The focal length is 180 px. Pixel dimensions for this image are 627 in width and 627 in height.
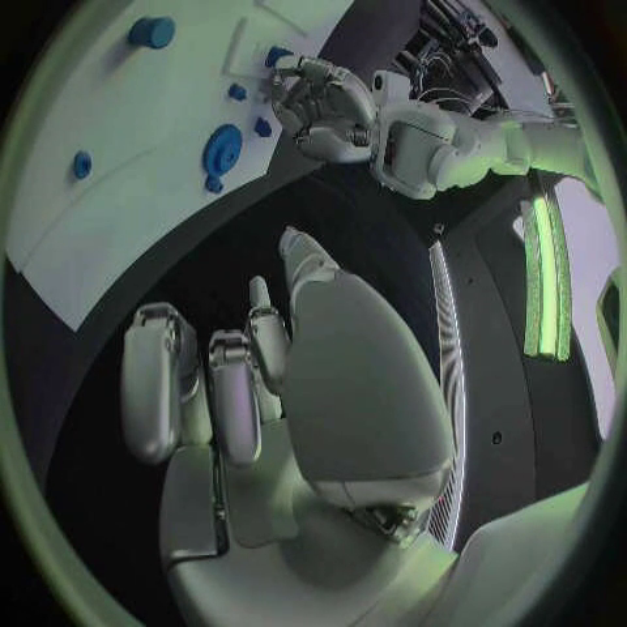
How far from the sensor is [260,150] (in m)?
0.26

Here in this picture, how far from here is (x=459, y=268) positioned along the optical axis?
1418 mm

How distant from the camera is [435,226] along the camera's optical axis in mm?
1818

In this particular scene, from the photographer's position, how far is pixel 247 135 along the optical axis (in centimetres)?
20.0

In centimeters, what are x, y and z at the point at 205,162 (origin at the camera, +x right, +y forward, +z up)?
(-12.6, 16.5, 14.8)

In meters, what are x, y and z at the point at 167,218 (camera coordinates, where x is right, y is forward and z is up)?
(-0.181, 0.172, 0.097)

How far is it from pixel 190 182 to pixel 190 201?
2.9 centimetres

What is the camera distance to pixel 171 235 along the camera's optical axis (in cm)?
20.8

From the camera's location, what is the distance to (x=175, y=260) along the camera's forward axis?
25.0cm

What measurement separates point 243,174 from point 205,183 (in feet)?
0.30

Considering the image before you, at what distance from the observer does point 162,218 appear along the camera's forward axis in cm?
16.3

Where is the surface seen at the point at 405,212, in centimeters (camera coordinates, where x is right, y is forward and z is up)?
(122.8, 189.3, 101.6)

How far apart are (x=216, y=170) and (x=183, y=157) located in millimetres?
51

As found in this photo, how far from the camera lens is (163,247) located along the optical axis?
0.20m

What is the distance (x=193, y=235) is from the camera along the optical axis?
26.3 cm

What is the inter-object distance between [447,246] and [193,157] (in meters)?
2.45
